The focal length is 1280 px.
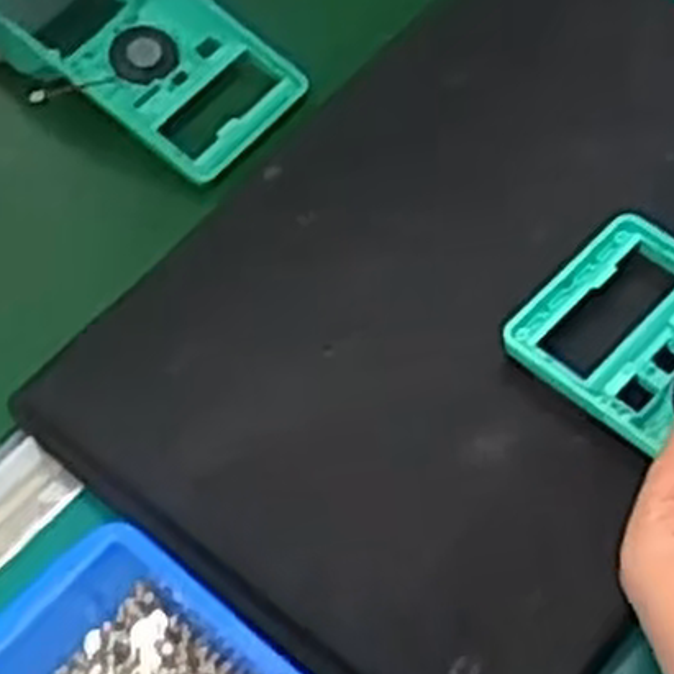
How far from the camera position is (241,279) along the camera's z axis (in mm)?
549

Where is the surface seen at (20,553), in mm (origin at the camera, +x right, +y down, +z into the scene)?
(-128, 88, 528)

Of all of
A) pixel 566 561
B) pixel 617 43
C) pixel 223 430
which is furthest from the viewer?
pixel 617 43

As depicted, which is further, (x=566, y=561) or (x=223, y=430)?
(x=223, y=430)

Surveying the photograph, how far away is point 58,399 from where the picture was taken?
532 mm

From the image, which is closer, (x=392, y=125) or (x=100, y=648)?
(x=100, y=648)

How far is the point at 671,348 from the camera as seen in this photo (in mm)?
489

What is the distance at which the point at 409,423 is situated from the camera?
1.664 feet

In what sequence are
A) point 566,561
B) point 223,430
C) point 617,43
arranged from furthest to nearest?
point 617,43
point 223,430
point 566,561

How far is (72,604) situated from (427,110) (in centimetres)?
27.8

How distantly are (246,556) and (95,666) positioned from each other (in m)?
0.068

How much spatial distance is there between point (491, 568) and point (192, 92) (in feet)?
0.956

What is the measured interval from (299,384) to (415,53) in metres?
0.188

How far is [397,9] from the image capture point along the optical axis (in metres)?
0.688

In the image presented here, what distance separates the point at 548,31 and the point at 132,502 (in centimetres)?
29.9

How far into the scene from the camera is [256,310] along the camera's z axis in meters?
0.543

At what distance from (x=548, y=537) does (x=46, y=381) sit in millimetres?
218

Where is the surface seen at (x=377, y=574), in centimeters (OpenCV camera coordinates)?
(1.5, 8.8, 47.5)

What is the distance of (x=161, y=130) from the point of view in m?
0.626

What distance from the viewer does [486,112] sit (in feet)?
1.968

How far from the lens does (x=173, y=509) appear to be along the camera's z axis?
500 mm

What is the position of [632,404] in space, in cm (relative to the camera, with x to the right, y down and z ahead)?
(11.3, 2.6, 48.4)
